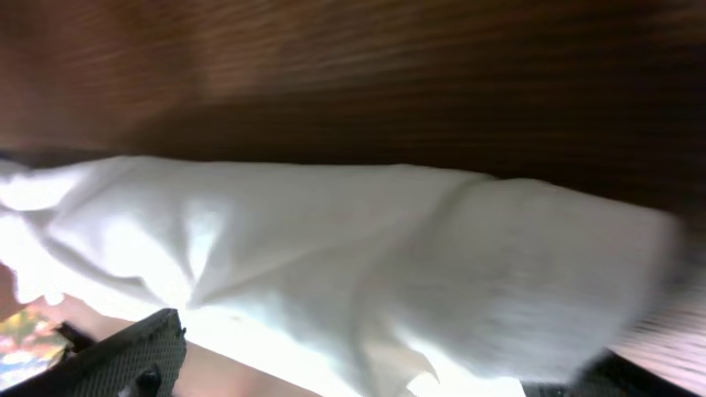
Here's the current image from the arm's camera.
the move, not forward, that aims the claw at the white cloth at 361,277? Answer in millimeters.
Right 3mm, up 17mm
